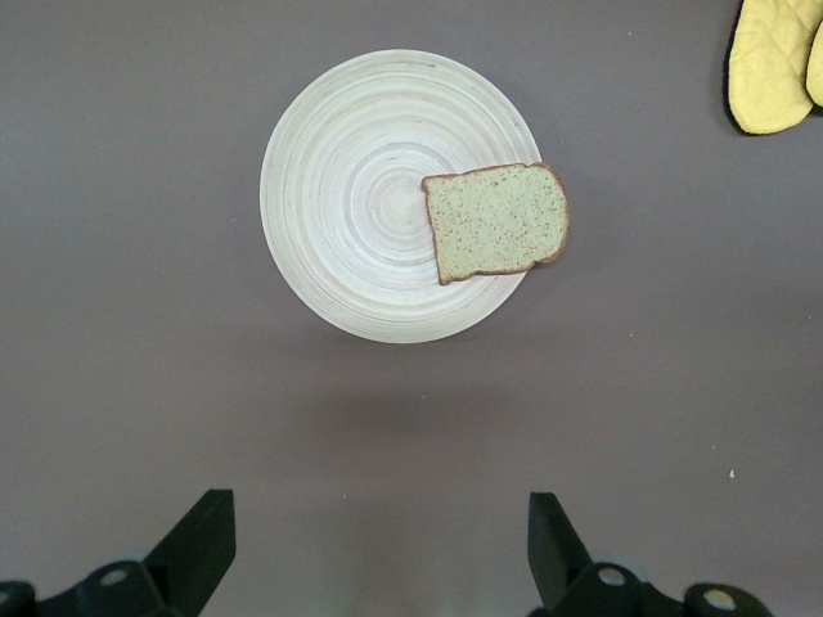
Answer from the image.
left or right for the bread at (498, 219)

Right.

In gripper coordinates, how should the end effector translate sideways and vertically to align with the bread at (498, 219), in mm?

Right 94 millimeters, up 128 millimeters.

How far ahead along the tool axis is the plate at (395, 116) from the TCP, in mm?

About 375 millimeters.

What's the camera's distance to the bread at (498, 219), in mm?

About 509 millimeters.

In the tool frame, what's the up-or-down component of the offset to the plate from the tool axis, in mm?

Up 236 millimeters.

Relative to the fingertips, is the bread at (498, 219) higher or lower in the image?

Higher.

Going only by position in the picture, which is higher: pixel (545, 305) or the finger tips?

Pixel (545, 305).

